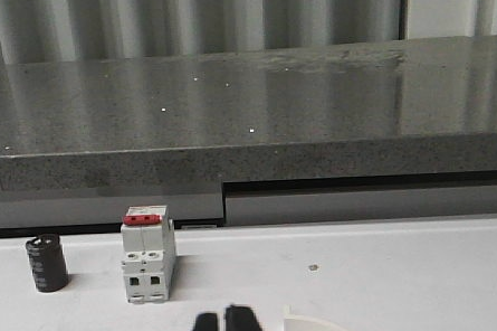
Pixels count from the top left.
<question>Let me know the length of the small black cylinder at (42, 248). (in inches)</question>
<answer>2.0 in</answer>
